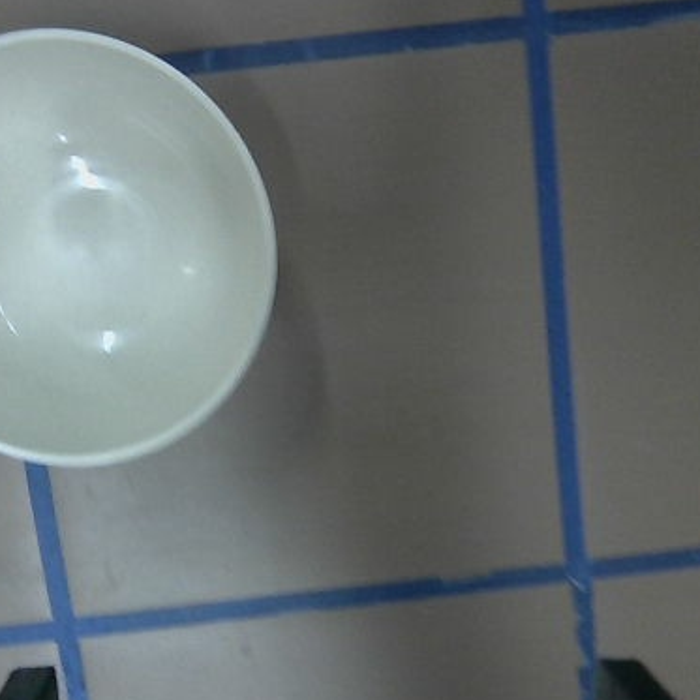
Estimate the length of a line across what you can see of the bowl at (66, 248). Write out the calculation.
Real size ≈ 15.4 cm
Edges: (62, 30), (62, 464)
Size in the image = 464 - 30 = 434 px
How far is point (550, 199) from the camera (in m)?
0.381
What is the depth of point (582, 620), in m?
0.410
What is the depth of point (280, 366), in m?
0.391
